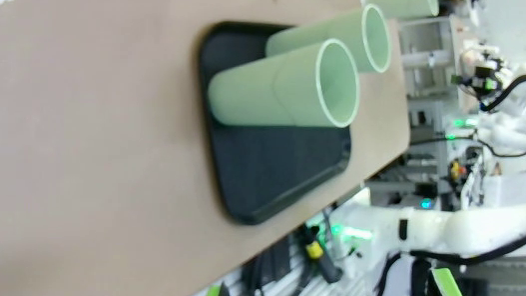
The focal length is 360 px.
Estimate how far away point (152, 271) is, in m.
0.345
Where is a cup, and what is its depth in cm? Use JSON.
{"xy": [306, 86], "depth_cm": 32.5}
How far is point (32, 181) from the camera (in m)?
0.246
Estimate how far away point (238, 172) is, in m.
0.453
